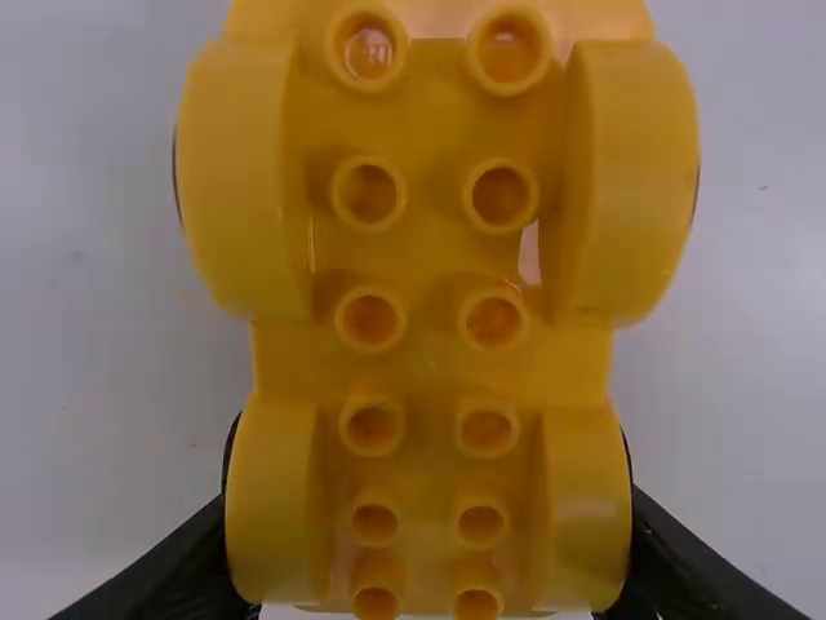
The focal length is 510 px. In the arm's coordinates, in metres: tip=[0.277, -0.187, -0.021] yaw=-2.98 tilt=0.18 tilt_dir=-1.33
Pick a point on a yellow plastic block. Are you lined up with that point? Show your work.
Yellow plastic block: at (429, 464)
Where the gripper would land: (426, 497)
Gap right in the picture ≈ 0.001 m
Gap up in the picture ≈ 0.016 m
Picture right, in the arm's axes = (cos(yaw), sin(yaw)) = (cos(-2.98), sin(-2.98)) = (-0.987, -0.161)
Picture up, in the arm's axes = (-sin(yaw), cos(yaw)) = (0.161, -0.987)
Move = gap right × picture right + gap up × picture up = 0.001 × (-0.987, -0.161) + 0.016 × (0.161, -0.987) = (0.002, -0.016) m
New position = tip + move = (0.277, -0.187) + (0.002, -0.016) = (0.279, -0.203) m
Distance to move = √(0.002² + (-0.016)²) = 0.016 m
Lined up (within 0.02 m)? 0.016 < 0.02, so yes
